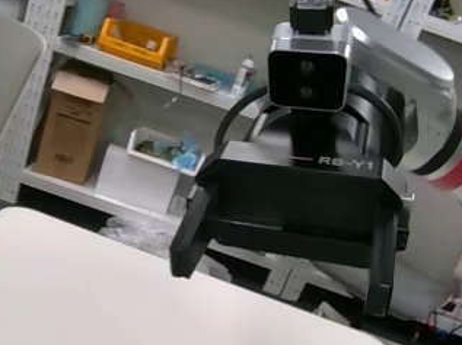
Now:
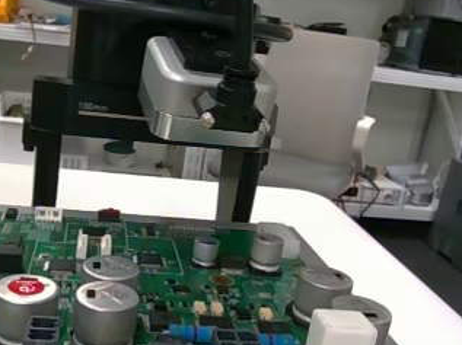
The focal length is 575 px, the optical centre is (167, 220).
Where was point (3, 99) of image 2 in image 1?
[138, 134]
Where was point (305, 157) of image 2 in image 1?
[405, 264]
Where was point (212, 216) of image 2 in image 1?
out of view
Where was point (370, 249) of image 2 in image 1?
out of view
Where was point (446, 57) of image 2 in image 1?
out of view
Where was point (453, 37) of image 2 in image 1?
out of view
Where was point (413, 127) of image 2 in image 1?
out of view
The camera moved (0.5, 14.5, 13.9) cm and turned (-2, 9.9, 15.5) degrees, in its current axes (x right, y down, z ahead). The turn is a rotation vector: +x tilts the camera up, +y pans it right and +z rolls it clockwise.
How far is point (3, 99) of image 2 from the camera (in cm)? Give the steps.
In image 1: (138, 134)
Lens distortion: small
Without the rotation = (138, 134) rotated by (2, -9.9, -15.5) degrees = (12, 136)
Shift in y = 136 - 99 = 37 px
Pixels from centre = 136 - 220 = -84 px
Depth = (focal length * move down - pixels from centre * move ahead) / shift = (575 * 14.5 - (-84) * 13.9) / 37 = (8337.5 - (-1167.6)) / 37 = 9505.1 / 37 = 256.9 cm
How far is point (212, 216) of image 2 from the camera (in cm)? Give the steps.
In image 1: out of view, so can't triangulate
Estimated depth ≈ 75.7 cm
